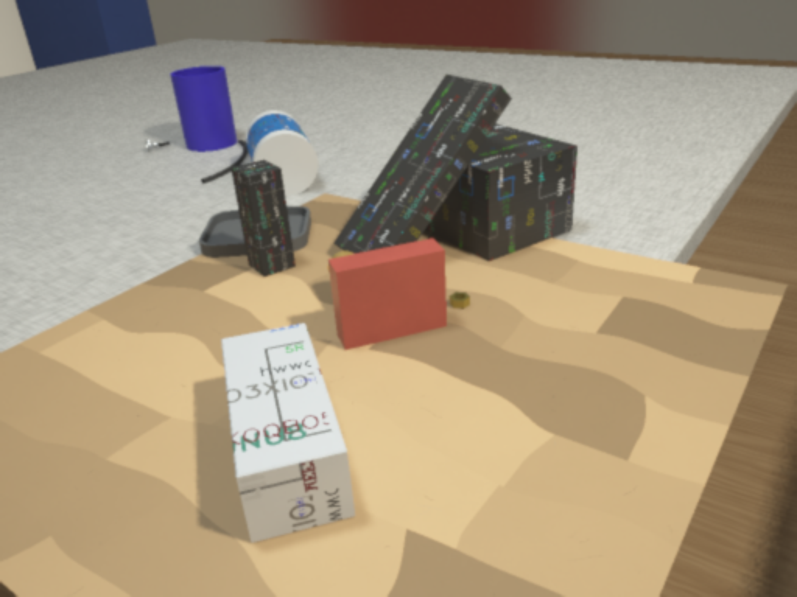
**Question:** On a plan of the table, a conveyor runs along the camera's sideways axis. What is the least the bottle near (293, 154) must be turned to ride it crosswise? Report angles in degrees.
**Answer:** 14°

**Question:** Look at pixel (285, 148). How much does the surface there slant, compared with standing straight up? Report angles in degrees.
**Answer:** 0°

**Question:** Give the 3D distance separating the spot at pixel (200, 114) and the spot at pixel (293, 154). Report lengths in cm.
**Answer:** 22.9 centimeters

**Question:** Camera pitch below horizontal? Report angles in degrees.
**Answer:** 29°

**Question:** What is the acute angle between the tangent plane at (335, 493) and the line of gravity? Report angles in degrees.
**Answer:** 0°

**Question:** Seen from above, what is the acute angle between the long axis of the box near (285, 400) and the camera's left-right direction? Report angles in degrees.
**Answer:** 74°

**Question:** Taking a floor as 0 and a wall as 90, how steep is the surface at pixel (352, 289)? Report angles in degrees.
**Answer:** 90°

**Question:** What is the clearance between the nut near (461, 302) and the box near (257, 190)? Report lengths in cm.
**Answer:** 14.2 centimeters

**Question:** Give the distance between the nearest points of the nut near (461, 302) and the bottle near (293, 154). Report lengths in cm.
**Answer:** 28.4 centimeters

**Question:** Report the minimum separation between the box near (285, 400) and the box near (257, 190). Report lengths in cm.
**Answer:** 15.3 centimeters

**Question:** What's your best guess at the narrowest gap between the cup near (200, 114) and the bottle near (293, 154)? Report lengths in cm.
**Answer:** 7.3 centimeters

